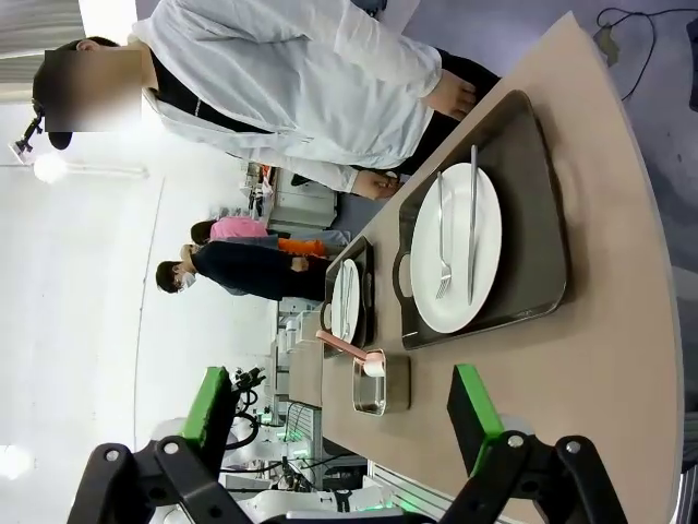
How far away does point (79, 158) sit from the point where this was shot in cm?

380

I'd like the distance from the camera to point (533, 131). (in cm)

45

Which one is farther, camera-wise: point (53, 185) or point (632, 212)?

point (53, 185)

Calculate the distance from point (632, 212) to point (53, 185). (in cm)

508

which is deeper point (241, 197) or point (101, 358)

point (241, 197)

